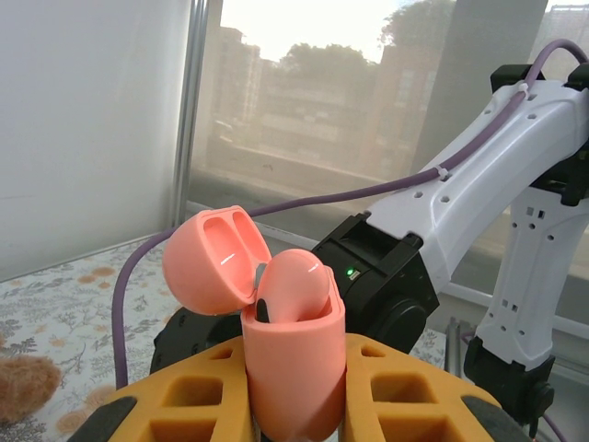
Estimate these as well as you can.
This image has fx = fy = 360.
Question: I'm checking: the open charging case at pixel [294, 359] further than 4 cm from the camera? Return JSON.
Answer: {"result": true}

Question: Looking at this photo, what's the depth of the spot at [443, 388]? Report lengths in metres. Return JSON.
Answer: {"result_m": 0.066}

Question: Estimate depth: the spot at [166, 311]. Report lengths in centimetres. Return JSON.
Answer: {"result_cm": 61.3}

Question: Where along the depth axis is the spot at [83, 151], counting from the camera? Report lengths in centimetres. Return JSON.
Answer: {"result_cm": 72.8}

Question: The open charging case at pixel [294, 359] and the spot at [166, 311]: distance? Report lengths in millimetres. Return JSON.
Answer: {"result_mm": 601}

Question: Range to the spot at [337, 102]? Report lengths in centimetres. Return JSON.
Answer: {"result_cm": 82.9}

